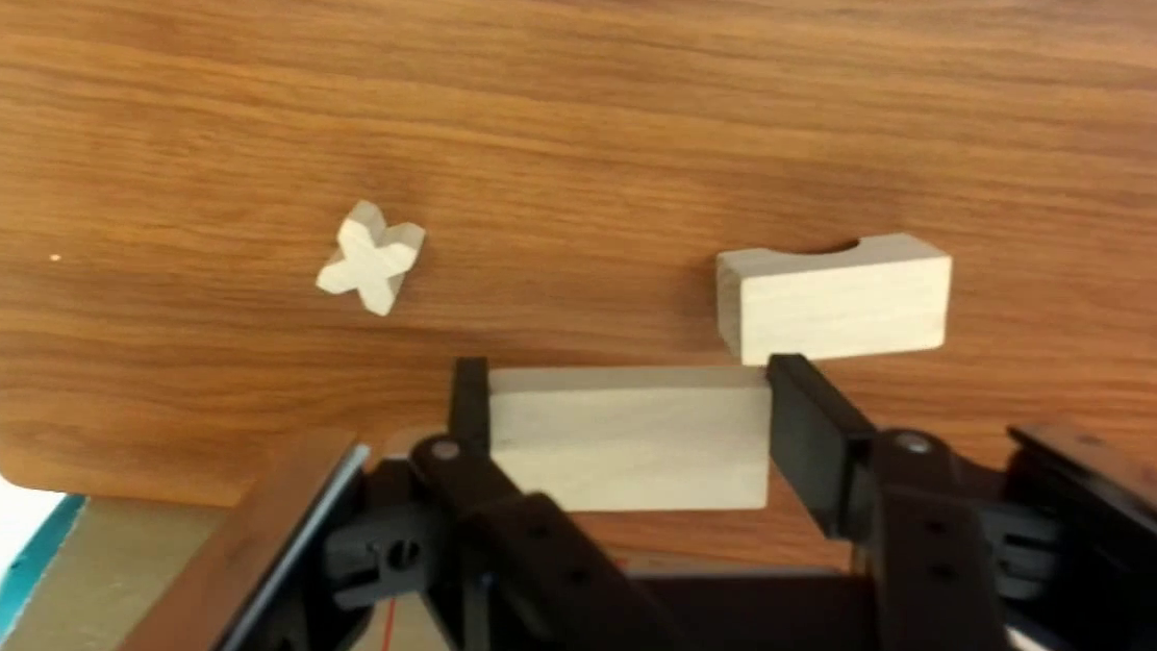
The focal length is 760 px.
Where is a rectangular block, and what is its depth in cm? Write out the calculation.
Position in the image: (852, 302)
Edges: (831, 254), (840, 357)
Apparent size = sqrt((840 - 831)^2 + (357 - 254)^2) = 103 px
Real size ≈ 3.1 cm
Distance from the camera = focal length * real size / apparent size = 760 * 3.1 / 103 = 22.9 cm
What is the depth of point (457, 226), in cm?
25.9
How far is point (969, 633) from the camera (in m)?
0.075
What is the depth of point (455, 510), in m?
0.103
